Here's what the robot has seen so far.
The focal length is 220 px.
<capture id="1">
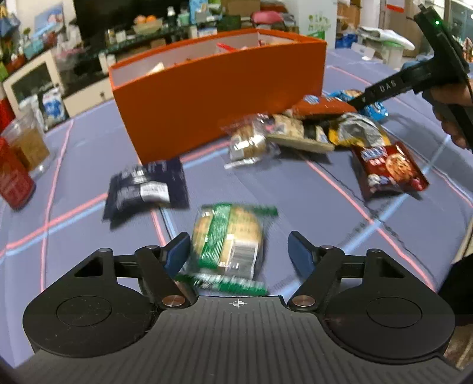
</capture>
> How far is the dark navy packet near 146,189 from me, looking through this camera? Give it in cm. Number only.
18.4
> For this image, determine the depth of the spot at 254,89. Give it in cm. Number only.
24.5
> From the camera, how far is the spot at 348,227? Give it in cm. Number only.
16.9
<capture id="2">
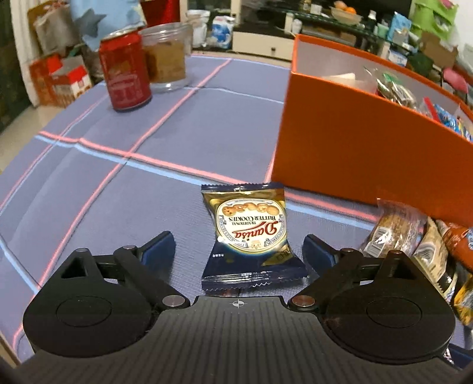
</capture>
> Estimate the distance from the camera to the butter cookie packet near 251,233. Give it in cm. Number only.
13.8
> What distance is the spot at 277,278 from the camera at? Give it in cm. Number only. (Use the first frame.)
14.6
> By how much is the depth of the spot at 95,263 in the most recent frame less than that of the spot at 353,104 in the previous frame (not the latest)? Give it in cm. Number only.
16.0
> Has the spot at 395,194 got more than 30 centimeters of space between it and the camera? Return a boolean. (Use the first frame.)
False
